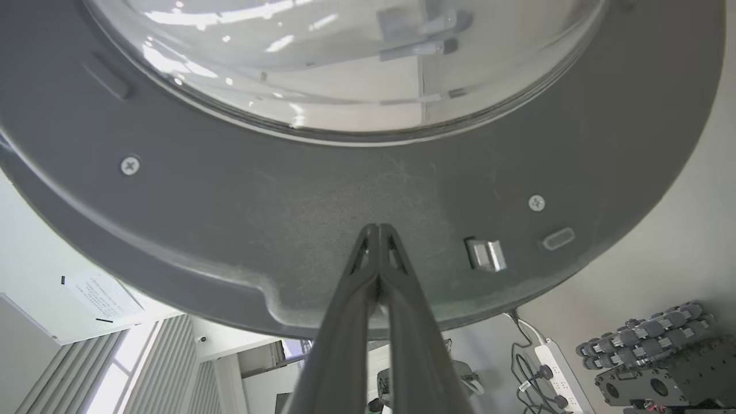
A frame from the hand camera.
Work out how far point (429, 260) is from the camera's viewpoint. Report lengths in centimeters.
Depth: 13.8 centimeters.

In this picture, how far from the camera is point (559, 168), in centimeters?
The camera is 15.5 centimeters from point (559, 168).

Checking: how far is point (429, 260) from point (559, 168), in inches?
Somewhere around 3.6 inches.

